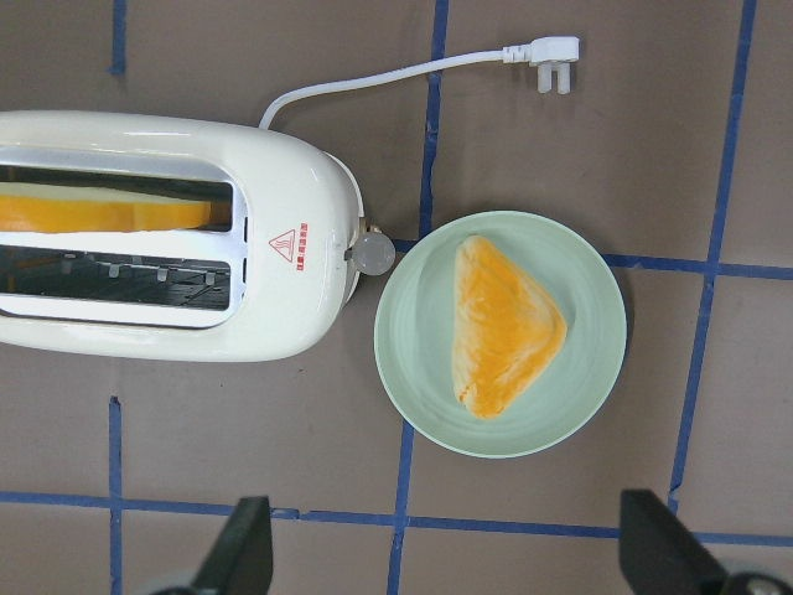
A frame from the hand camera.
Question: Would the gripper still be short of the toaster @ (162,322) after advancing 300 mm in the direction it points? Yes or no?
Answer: No

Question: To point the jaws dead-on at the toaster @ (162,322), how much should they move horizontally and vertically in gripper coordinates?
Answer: Move the gripper 14 cm left and 3 cm up.

